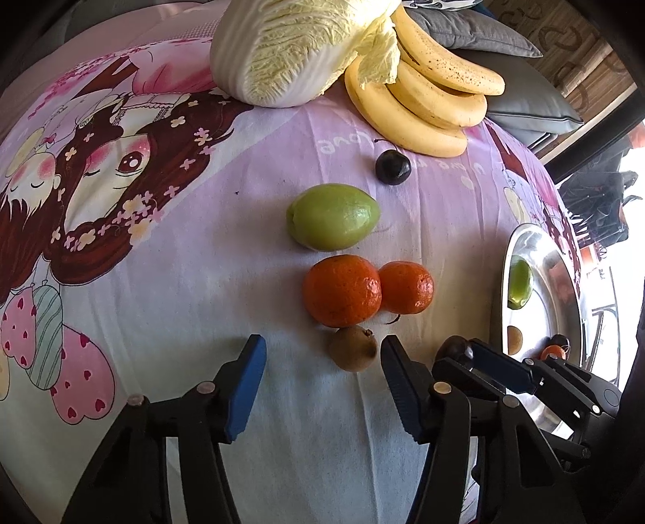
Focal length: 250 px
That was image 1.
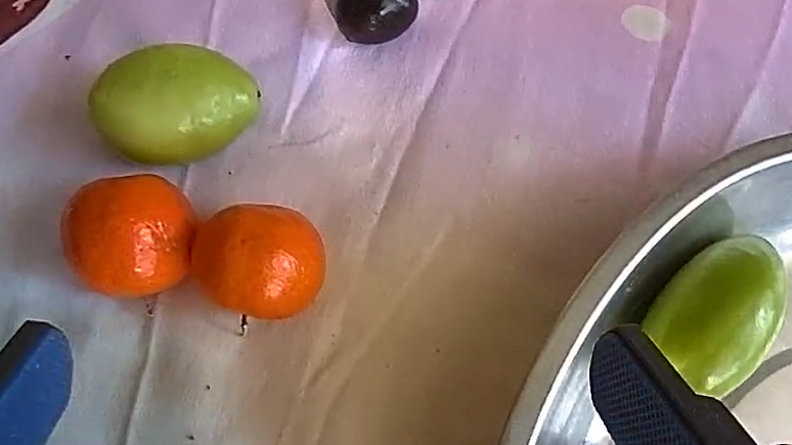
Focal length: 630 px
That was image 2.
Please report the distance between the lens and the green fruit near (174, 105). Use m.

0.182 m.

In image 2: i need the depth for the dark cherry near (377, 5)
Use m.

0.206 m.

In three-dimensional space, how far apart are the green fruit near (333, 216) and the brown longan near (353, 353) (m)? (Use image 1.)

0.070 m.

